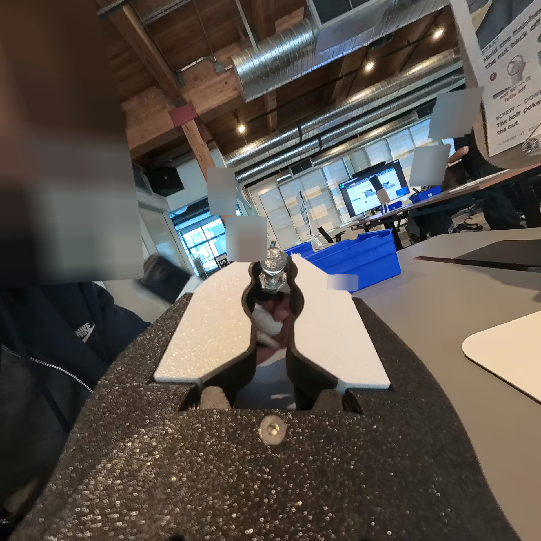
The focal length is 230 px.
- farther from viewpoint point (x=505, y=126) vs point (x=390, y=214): Point (x=390, y=214).
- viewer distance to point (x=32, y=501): 0.23 meters.
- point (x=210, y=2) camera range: 2.28 meters.
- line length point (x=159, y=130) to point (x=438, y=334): 3.75 meters.
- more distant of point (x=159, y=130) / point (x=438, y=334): Point (x=159, y=130).
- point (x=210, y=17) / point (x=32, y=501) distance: 3.68 meters.
